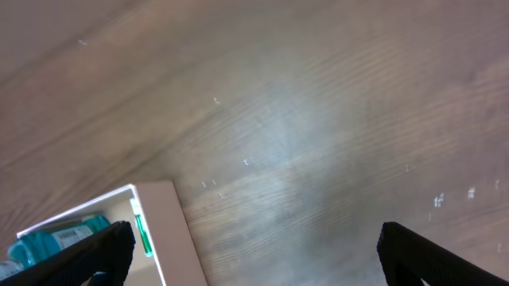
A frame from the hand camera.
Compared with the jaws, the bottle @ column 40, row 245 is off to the left.
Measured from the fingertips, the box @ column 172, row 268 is 278 millimeters away.
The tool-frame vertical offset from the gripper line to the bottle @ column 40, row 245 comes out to 176 millimeters down.
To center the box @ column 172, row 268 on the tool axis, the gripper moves 101 millimeters left and 207 millimeters down.
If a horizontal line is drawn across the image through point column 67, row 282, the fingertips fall above it.
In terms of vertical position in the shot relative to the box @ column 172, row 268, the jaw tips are further up.
